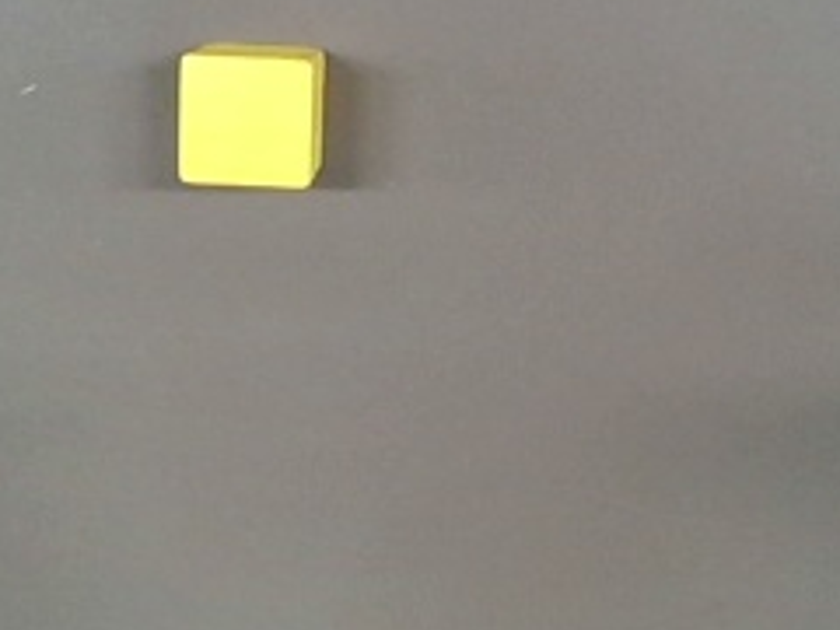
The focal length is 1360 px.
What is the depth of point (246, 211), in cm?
57.0
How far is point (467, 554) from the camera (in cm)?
60.0
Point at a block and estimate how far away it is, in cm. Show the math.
Pixel: (246, 113)
Edge pixels: (176, 117), (327, 117)
Apparent span = 327 - 176 = 151 px
Physical span ≈ 5.7 cm
Distance = focal length × physical span / apparent span = 1360 × 5.7 / 151 = 51.3 cm
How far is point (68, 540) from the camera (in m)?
0.603
